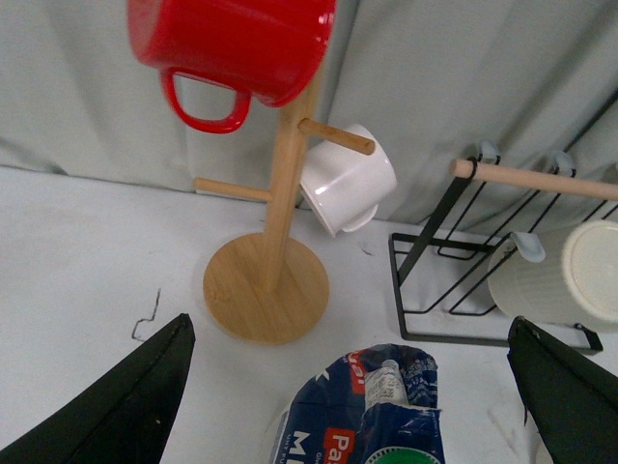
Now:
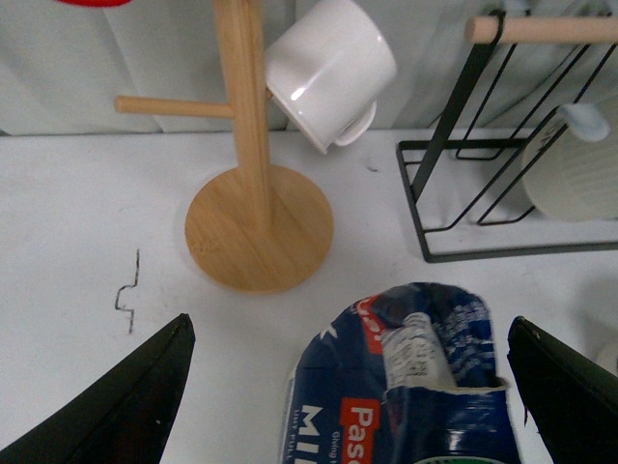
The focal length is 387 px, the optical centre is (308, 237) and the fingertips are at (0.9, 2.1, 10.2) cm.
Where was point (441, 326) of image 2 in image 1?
[405, 371]
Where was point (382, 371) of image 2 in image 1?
[362, 405]
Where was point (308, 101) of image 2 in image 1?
[328, 196]
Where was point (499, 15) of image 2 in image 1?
[474, 161]
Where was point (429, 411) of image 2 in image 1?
[391, 418]
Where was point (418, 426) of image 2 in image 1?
[383, 428]
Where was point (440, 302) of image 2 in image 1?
[407, 357]
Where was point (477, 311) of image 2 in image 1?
[429, 364]
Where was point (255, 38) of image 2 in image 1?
[301, 154]
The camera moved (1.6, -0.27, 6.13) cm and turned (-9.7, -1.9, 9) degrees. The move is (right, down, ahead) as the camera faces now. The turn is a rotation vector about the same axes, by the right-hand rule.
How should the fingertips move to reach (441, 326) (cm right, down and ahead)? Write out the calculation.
Same point in image 1: (405, 371)
Lens distortion: small
With the camera's turn undone = (405, 371) rotated by (9.7, 1.9, -9) degrees = (429, 285)
Disparity in y = 285 - 326 = -41 px
Pixels from centre = 285 - 237 = 48 px
Depth = (focal length × move down - pixels from centre × move ahead) / disparity = (387 × (-0.27) - 48 × 6.13) / (-41) = (-104.49 - 294.24) / (-41) = -398.73 / (-41) = 9.7 cm
Right of the camera = (x - centre x) × depth / focal length = (441 - 308) × 9.7 / 387 = 3.3 cm
Down from the camera = (y - centre y) × depth / focal length = (326 - 237) × 9.7 / 387 = 2.2 cm
Offset = (right, down, depth) - fingertips = (3.3, 2.2, 9.7) - (0.9, 2.1, 10.2) = (2.4, 0.1, -0.5) cm
Between the fingers? maybe
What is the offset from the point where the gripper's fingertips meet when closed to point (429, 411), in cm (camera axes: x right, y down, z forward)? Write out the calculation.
Same point in image 1: (391, 418)
Lens distortion: small
With the camera's turn undone = (391, 418) rotated by (9.7, 1.9, -9) degrees = (420, 330)
Disparity in y = 330 - 411 = -81 px
Pixels from centre = 330 - 237 = 93 px
Depth = (focal length × move down - pixels from centre × move ahead) / disparity = (387 × (-0.27) - 93 × 6.13) / (-81) = (-104.49 - 570.09) / (-81) = -674.58 / (-81) = 8.3 cm
Right of the camera = (x - centre x) × depth / focal length = (429 - 308) × 8.3 / 387 = 2.6 cm
Down from the camera = (y - centre y) × depth / focal length = (411 - 237) × 8.3 / 387 = 3.7 cm
Offset = (right, down, depth) - fingertips = (2.6, 3.7, 8.3) - (0.9, 2.1, 10.2) = (1.7, 1.6, -1.9) cm
Between the fingers? yes
